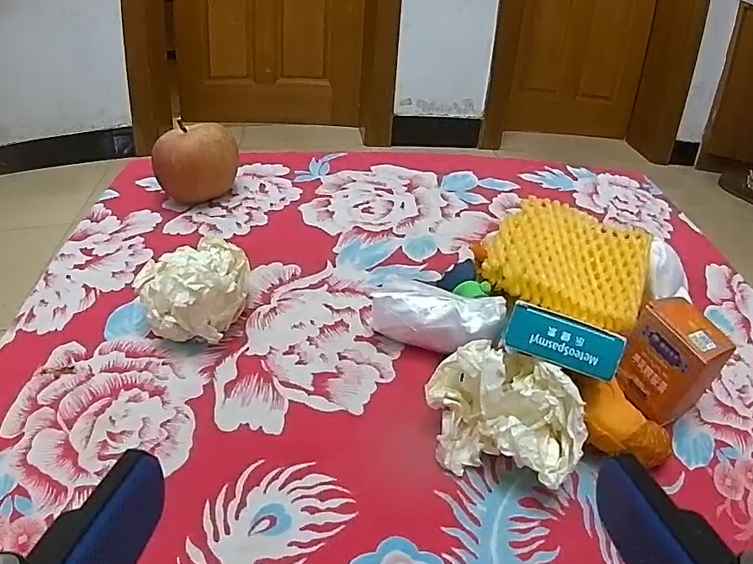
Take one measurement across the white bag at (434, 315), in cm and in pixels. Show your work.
Real span: about 3.3 cm
Edge pixels: (428, 350), (440, 288)
Span in pixels = sqrt((440 - 428)^2 + (350 - 288)^2) = 63 px
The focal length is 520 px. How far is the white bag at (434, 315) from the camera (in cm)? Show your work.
Depth = focal length * real span / span in pixels = 520 * 3.3 / 63 = 27.2 cm
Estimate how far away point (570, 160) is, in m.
1.980
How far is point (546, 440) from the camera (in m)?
0.204
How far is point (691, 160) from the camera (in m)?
2.142
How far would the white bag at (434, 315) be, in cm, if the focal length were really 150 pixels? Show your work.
Depth = focal length * real span / span in pixels = 150 * 3.3 / 63 = 7.9 cm
